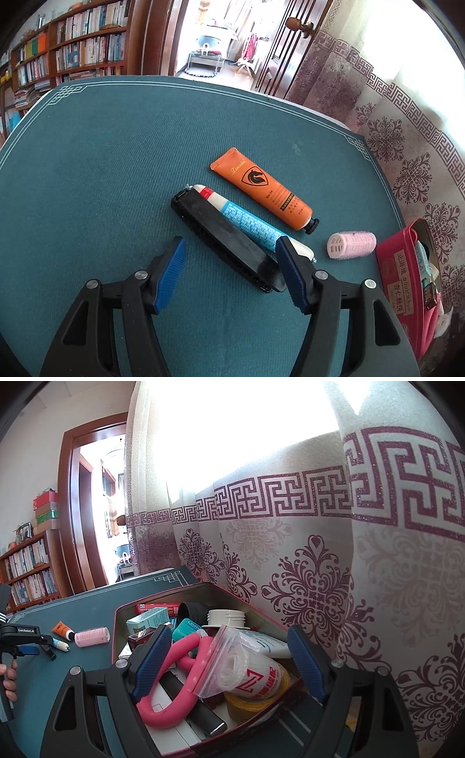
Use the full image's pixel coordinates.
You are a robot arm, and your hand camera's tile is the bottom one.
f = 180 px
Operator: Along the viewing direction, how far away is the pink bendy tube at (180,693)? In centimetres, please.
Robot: Around 11.5 cm.
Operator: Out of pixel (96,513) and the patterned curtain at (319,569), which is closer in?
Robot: I'd say the patterned curtain at (319,569).
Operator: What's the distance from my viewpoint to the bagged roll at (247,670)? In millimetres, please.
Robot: Looks like 109 mm.
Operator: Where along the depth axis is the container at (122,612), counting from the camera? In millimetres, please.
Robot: That's 249 mm.
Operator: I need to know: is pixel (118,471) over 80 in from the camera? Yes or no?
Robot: Yes.
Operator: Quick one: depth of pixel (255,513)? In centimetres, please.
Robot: The depth is 19.9 cm.
